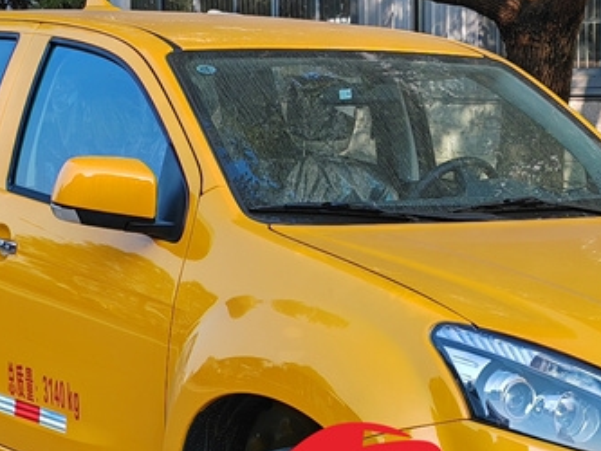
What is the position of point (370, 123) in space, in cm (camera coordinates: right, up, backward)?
(22, 32, -546)

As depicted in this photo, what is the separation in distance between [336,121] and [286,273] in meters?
0.93

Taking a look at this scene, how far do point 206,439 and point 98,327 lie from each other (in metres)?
0.61

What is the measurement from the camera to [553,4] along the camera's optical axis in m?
9.75

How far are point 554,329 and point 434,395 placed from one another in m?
0.33

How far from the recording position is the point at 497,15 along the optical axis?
9944mm

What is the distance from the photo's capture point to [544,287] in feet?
14.4

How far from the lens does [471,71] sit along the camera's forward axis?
6.00m

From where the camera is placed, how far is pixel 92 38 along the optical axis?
5701 mm

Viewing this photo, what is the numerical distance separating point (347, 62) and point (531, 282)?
1521mm

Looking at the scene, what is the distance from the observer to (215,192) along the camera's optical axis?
4.99 metres

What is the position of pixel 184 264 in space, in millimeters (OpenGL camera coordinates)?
(-326, -110, -4942)

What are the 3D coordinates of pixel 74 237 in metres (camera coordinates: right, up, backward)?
(-0.69, -0.04, -5.35)

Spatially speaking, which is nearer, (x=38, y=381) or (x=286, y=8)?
(x=38, y=381)

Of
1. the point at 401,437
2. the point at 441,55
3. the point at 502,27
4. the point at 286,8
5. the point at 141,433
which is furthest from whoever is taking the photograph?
the point at 286,8

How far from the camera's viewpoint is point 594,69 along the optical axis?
623 inches

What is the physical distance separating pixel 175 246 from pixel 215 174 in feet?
0.78

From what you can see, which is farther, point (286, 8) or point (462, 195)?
point (286, 8)

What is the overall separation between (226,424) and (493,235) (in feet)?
3.03

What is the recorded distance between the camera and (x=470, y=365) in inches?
162

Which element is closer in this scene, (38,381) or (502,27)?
(38,381)

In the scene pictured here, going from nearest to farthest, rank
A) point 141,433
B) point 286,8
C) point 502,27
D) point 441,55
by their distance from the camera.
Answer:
point 141,433 → point 441,55 → point 502,27 → point 286,8

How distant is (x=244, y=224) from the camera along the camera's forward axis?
4842 millimetres
